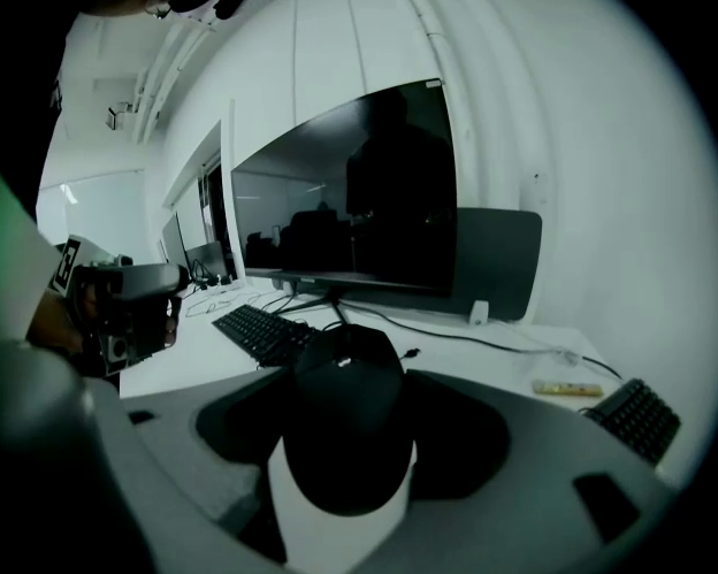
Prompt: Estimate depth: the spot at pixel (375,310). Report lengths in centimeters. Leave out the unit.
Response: 46.0

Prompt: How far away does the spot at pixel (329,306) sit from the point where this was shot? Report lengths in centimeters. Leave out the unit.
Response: 49.3

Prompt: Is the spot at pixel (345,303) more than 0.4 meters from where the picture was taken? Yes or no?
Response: Yes

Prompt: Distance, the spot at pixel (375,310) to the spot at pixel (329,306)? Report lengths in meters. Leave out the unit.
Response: 0.133

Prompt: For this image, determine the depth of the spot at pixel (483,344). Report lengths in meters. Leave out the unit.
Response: 0.296

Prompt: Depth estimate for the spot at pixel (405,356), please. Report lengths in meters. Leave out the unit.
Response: 0.297

